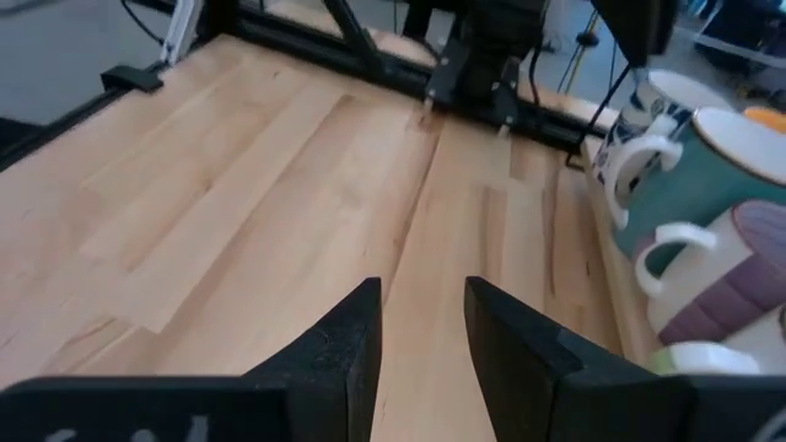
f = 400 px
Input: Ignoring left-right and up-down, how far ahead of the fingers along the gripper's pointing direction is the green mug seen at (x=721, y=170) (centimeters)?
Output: 18.2 centimeters
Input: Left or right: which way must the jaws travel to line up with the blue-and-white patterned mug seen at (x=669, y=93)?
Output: Right
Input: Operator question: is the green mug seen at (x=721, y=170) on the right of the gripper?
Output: Yes
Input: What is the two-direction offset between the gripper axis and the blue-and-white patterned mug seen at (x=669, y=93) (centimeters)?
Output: Right 24.8 centimeters; up 3.9 centimeters
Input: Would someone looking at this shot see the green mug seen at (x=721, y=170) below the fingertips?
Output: No
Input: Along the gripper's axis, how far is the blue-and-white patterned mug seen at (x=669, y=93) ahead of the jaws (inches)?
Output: 11.3 inches
